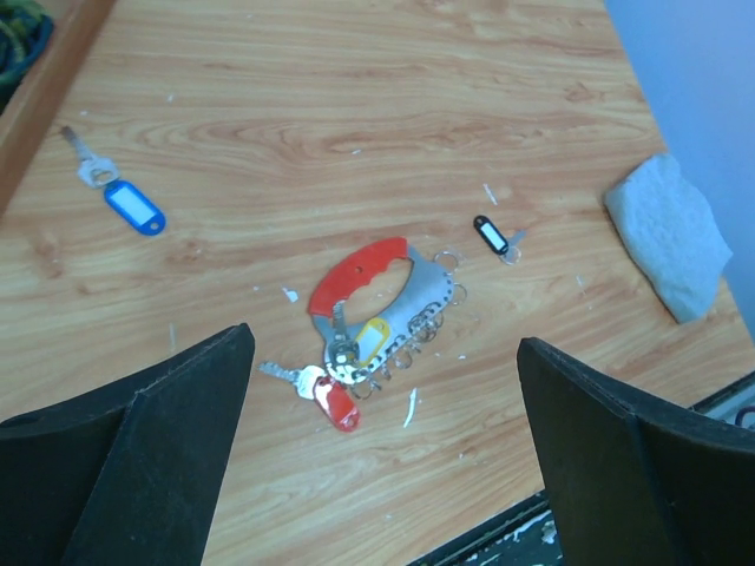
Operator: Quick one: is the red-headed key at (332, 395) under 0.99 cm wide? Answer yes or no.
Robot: No.
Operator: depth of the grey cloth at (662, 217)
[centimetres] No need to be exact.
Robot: Close to 59 cm.
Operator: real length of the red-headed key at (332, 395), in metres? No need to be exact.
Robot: 0.05 m, roughly.
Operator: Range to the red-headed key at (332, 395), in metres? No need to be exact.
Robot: I'd estimate 0.36 m.
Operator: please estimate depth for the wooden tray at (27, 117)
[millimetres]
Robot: The wooden tray at (27, 117) sits about 296 mm away.
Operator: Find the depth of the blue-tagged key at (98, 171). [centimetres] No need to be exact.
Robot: Estimated at 34 cm.
